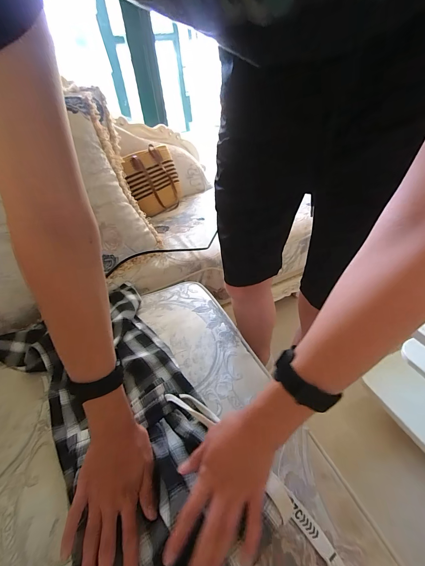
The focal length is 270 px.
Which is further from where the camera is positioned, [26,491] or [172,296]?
[172,296]

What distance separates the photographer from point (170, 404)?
43.2cm

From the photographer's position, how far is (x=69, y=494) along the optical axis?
0.37 meters

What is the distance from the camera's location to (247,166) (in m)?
0.45

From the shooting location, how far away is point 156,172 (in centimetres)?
112.0

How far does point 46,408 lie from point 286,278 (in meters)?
0.89

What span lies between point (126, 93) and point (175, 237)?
96.2 cm

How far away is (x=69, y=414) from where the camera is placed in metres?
0.46

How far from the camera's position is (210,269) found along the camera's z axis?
869 millimetres

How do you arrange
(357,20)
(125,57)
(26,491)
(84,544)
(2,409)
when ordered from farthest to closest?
(125,57) > (2,409) > (26,491) > (84,544) > (357,20)

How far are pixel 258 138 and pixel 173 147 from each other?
1.08 m

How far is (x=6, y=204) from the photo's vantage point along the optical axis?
232 mm

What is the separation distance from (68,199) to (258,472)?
338 millimetres

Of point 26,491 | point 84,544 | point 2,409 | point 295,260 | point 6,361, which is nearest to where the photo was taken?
point 84,544

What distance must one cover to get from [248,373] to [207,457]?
221 mm

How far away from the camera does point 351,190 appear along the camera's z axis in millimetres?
355

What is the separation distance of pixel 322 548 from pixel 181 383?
27.8 cm

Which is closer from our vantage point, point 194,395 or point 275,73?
point 275,73

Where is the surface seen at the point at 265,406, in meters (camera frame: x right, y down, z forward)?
(0.053, 0.123, 0.268)

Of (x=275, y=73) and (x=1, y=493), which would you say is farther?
(x=1, y=493)

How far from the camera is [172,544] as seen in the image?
10.88 inches

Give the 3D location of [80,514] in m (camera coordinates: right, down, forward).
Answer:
(-0.159, 0.278, 0.320)

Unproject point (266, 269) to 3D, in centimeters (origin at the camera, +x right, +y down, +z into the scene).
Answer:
(11.4, -2.9, 56.6)
